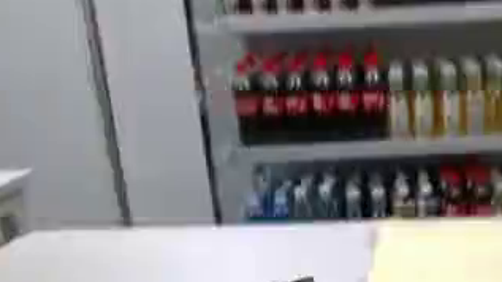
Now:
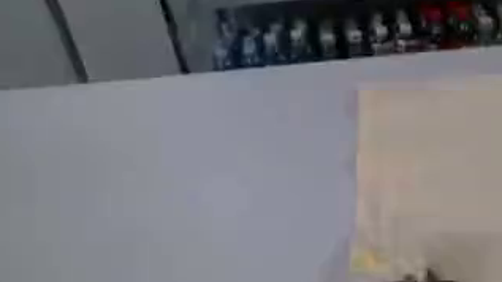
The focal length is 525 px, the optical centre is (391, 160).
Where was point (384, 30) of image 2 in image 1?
[406, 189]
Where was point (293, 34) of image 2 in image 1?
[322, 188]
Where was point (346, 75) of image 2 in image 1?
[355, 235]
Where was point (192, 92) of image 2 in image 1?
[224, 241]
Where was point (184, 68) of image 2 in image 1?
[218, 214]
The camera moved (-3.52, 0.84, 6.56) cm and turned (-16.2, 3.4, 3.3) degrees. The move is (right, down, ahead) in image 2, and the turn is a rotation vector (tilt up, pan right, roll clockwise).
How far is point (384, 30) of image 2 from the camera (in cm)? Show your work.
Same point in image 1: (406, 189)
Lens distortion: small
Without the rotation = (406, 189) rotated by (16.2, -3.4, -3.3) degrees = (372, 38)
Parallax in x = 372 - 384 = -12 px
Pixels from centre = 372 - 391 = -19 px
Depth = (focal length × move right - pixels from centre × move ahead) / parallax = (525 × (-3.52) - (-19) × 6.56) / (-12) = (-1848 - (-124.64)) / (-12) = -1723.36 / (-12) = 143.6 cm
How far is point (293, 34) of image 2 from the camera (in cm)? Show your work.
Same point in image 1: (322, 188)
Lens distortion: small
Without the rotation = (322, 188) rotated by (16.2, -3.4, -3.3) degrees = (285, 42)
Parallax in x = 285 - 293 = -8 px, too small to triangulate
Depth by eye ≈ 142.4 cm
